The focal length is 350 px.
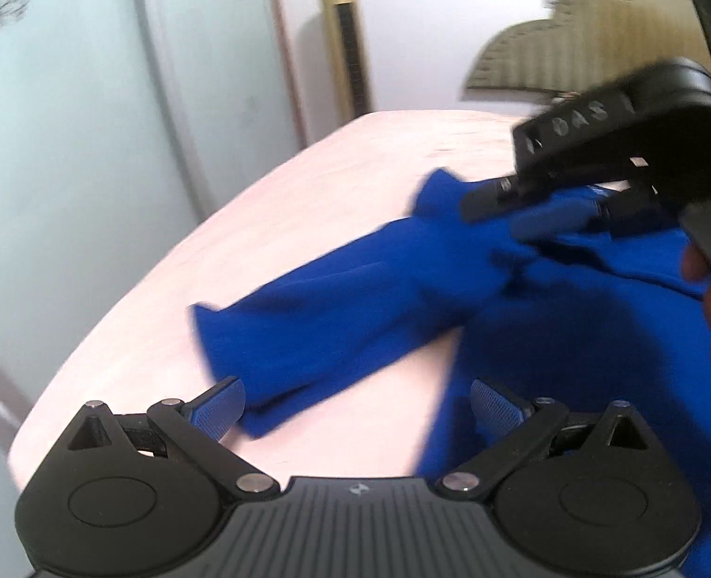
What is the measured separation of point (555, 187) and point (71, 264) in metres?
0.760

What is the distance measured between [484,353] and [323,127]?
1549 millimetres

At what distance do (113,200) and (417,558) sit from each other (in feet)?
2.720

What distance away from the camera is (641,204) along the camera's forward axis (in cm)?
11.6

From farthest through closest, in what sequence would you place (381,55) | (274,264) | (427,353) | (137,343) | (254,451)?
(381,55) → (274,264) → (137,343) → (427,353) → (254,451)

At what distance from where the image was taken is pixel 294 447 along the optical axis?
0.145m

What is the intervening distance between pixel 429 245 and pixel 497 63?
53.48 inches

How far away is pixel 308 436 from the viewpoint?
149 millimetres

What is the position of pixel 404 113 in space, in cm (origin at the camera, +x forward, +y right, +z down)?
(68.7, 10.6, -38.0)

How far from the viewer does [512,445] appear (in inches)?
2.74

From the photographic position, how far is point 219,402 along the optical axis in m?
0.109

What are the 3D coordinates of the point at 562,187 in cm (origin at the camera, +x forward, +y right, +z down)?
(11.6, 8.1, -4.0)

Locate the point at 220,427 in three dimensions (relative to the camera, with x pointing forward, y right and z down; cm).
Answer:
(10.8, -4.7, 4.8)

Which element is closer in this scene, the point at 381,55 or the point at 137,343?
the point at 137,343

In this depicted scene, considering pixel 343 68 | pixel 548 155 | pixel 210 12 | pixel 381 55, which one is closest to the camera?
pixel 548 155

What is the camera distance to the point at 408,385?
16.5cm

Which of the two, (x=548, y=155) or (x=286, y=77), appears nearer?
(x=548, y=155)

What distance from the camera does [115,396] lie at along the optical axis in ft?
0.578

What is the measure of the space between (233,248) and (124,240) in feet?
1.848

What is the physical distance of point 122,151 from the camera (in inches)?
24.34

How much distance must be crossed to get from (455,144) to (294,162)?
23.6 cm

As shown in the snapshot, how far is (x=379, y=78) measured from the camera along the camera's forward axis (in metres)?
1.305

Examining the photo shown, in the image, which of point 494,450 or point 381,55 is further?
point 381,55
